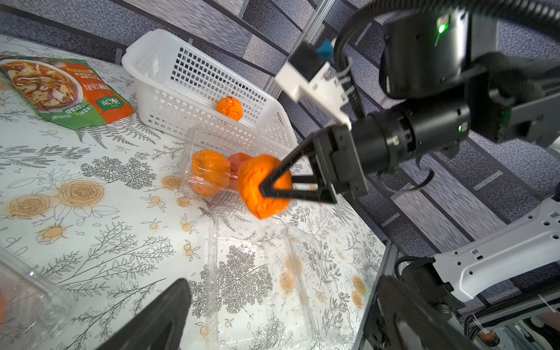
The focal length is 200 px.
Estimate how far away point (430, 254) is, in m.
0.631
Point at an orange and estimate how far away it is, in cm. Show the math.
Pixel: (211, 169)
Edges: (191, 170), (229, 175)
Size in the image = sqrt((229 - 191)**2 + (175 - 170)**2) = 38 px
Physical size ~ 6.0 cm
Depth = focal length * physical size / size in the image = 200 * 6.0 / 38 = 31.6 cm
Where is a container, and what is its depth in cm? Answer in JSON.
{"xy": [181, 82], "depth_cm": 51.6}
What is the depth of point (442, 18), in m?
0.134
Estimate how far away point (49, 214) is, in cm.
21.2
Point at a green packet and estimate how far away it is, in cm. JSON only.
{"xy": [71, 97], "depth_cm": 30.3}
